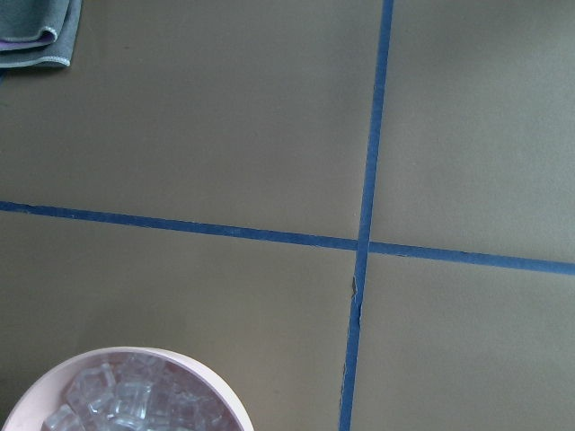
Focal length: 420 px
The point at (269,248) is how far from the camera? A rough figure will do. about 39 centimeters
The point at (329,105) is how far from the camera? A rough figure will do. about 40 centimeters
The point at (417,237) is how far from the camera? A rough figure will do. about 38 centimeters
The point at (324,304) is how far from the camera? A rough figure will do. about 38 centimeters
The point at (278,221) is how far from the camera? A rough figure will do. about 40 centimeters
The point at (48,75) is how far from the camera? A rough figure will do. about 44 centimeters
So how far away from us is the point at (379,36) in this picture? A rough figure will do. about 41 centimeters
How far is it from the point at (324,304) over to the point at (379,36)? A rough figure will do. about 26 centimeters
